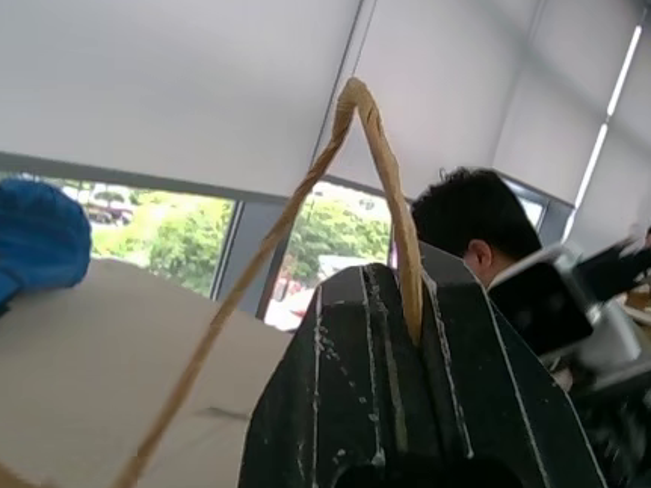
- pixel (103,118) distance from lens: 43.9 inches
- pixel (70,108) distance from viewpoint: 41.4 inches
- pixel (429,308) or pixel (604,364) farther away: pixel (604,364)
